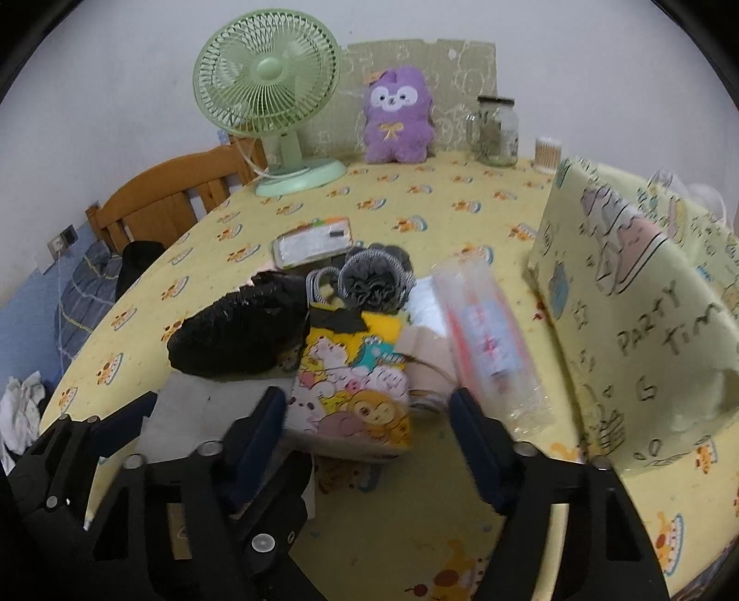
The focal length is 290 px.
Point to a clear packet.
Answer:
[490,342]

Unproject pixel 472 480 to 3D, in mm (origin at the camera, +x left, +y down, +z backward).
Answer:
(-45, 70, -103)

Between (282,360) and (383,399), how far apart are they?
8.1 cm

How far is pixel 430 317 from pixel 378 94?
0.501 m

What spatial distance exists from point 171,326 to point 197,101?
1.040 ft

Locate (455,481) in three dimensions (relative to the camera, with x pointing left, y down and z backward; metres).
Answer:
(-0.038, 0.070, -0.104)

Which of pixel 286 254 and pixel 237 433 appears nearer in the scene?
pixel 237 433

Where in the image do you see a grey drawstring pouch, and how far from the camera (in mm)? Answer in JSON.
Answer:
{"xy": [374, 278], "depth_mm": 161}

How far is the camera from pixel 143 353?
0.187 metres

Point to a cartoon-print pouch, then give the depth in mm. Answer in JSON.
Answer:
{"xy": [356, 389], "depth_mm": 112}

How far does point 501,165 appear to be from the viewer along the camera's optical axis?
16.95 inches

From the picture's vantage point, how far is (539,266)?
0.551 feet

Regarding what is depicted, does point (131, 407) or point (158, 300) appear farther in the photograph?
point (158, 300)

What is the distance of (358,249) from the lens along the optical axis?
0.187 m

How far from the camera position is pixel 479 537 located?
0.083 m

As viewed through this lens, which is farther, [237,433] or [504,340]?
[504,340]

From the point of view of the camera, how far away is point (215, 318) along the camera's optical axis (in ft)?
0.463

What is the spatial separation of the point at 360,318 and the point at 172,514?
14.6cm

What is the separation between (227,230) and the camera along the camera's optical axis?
1.121ft

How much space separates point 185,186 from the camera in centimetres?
63.4
